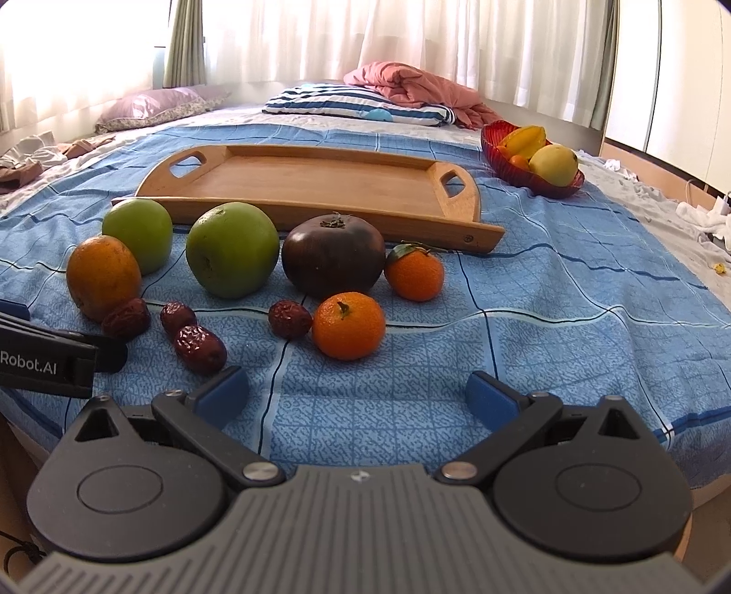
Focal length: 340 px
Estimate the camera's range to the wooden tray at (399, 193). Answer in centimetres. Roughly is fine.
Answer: 38 cm.
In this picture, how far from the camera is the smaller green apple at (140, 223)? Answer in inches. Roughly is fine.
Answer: 8 in.
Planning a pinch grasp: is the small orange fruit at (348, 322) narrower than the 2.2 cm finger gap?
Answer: No.
